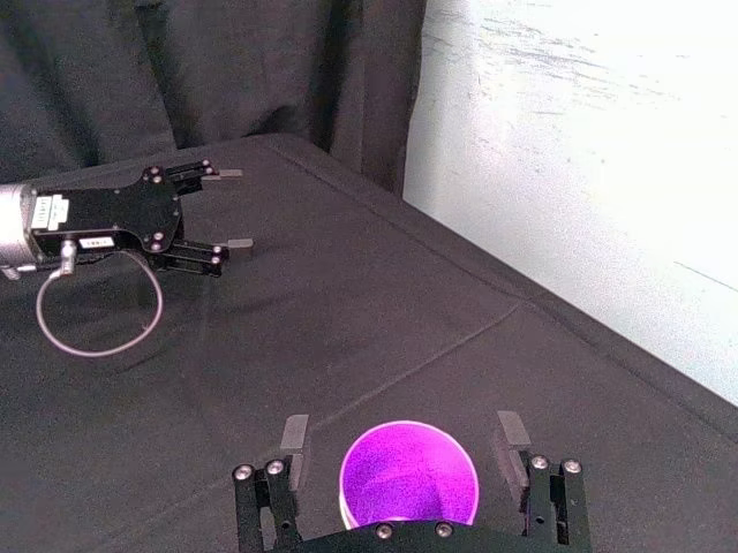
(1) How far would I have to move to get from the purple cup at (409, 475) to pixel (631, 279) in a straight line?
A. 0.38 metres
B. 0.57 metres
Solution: B.
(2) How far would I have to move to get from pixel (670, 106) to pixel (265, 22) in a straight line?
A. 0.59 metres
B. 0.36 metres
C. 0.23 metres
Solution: A.
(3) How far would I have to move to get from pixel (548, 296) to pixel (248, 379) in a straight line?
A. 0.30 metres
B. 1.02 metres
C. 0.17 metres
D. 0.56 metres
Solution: A.
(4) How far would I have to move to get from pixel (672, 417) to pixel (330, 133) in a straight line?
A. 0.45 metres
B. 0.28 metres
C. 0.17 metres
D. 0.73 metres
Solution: D.
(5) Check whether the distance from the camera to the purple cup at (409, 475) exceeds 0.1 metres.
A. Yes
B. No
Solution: A.
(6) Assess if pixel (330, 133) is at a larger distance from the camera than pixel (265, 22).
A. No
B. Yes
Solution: B.
